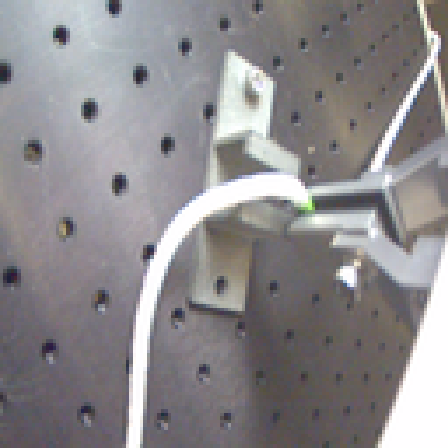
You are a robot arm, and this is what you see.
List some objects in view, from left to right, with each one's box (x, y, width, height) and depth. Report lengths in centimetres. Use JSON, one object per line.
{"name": "metal bracket", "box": [189, 52, 112, 260], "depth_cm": 16.2}
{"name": "metal screw", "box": [245, 70, 21, 28], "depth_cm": 15.8}
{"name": "white cable", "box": [368, 32, 73, 140], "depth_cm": 22.9}

